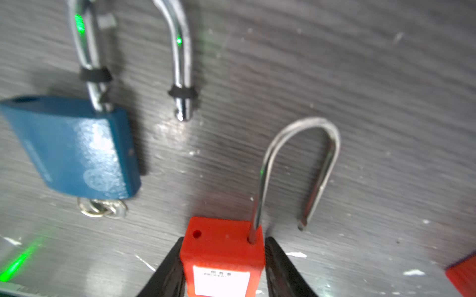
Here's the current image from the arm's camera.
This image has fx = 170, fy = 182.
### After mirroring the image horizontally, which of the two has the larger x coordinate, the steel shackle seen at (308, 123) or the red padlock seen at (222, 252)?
the red padlock

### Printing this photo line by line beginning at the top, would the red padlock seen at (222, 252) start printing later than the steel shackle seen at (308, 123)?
yes

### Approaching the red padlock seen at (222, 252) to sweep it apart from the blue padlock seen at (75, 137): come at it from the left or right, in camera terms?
left

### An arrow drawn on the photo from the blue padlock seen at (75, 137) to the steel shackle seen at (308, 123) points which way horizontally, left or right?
right

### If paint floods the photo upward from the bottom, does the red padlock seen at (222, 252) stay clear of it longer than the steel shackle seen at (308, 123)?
no

